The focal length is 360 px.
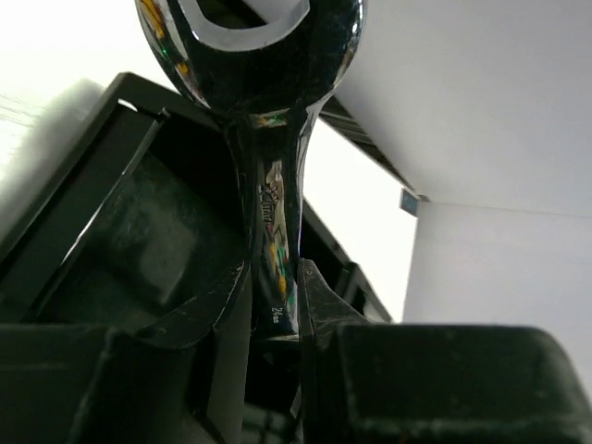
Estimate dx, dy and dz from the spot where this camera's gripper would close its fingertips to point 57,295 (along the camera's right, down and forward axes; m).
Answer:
(-0.106, 0.017, 0.024)

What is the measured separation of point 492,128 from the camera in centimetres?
37.8

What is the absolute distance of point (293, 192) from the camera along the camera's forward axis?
11.2cm

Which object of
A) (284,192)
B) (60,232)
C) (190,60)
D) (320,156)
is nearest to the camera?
(190,60)

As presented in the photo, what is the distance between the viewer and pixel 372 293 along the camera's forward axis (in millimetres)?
291

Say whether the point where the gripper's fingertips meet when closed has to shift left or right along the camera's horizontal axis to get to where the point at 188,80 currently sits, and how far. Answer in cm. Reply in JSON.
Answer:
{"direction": "left", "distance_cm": 1.9}

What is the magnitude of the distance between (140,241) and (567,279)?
2.237 feet

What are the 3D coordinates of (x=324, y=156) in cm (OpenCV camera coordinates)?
(3.6, -7.0, 37.0)

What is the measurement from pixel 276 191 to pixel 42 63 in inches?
5.14

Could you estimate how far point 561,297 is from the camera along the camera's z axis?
60.3 centimetres

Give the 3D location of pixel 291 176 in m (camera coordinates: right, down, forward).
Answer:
(0.001, -0.015, 0.108)

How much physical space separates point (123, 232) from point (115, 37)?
0.101 metres

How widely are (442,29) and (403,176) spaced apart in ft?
1.227

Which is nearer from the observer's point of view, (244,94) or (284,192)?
(244,94)

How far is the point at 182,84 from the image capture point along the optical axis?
8.9 centimetres

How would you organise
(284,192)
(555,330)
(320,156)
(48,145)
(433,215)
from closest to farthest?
(284,192)
(48,145)
(320,156)
(555,330)
(433,215)

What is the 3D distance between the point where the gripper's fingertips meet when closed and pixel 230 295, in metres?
0.050

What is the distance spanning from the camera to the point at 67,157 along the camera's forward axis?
0.476 feet

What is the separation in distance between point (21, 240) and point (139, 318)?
0.096m

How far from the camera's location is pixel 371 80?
0.337 meters

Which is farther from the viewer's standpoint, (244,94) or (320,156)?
(320,156)

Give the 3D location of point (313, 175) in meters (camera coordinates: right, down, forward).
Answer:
(0.023, -0.049, 0.355)

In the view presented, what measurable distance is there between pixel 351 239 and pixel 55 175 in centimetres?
34.9

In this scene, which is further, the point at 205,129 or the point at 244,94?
the point at 205,129

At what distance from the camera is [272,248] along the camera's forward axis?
0.408 feet

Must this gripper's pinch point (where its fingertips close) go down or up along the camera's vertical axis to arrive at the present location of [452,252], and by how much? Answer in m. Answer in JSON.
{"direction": "down", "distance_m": 0.035}

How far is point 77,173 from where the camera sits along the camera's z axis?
0.145 meters
